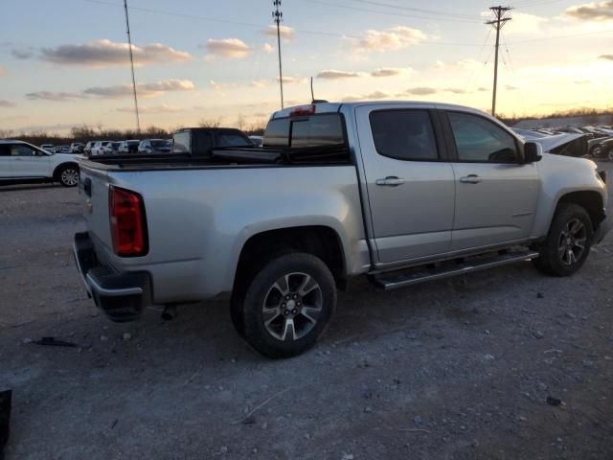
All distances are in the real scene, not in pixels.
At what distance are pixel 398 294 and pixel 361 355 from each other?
58.9 inches

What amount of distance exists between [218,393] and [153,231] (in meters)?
1.18

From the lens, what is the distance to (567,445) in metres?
2.68

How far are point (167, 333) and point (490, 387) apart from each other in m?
2.65

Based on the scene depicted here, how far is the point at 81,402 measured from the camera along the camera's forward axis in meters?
3.19

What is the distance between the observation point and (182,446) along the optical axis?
2742 mm

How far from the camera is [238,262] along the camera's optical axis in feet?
11.4

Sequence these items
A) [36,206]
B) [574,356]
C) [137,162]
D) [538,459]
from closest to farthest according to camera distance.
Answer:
[538,459] < [574,356] < [137,162] < [36,206]

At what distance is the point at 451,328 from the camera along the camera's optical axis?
14.0ft

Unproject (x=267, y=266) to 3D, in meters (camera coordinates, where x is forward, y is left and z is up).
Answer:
(3.54, 0.28, -0.27)

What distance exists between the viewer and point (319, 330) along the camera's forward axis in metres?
3.84

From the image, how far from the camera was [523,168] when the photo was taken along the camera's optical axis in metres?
4.97

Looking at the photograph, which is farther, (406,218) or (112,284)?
(406,218)

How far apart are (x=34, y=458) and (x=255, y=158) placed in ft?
9.29

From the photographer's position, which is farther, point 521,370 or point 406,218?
point 406,218

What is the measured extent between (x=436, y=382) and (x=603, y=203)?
374 centimetres

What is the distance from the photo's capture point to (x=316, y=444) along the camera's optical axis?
9.00 ft

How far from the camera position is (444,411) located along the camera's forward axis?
302 cm

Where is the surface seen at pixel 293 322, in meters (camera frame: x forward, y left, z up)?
(3.75, 0.10, -0.71)

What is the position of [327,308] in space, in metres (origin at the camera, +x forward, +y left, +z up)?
(3.83, -0.16, -0.61)

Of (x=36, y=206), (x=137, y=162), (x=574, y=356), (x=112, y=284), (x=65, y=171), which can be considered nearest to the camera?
(x=112, y=284)

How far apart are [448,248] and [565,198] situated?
6.28 feet

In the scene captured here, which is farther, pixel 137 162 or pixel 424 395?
pixel 137 162
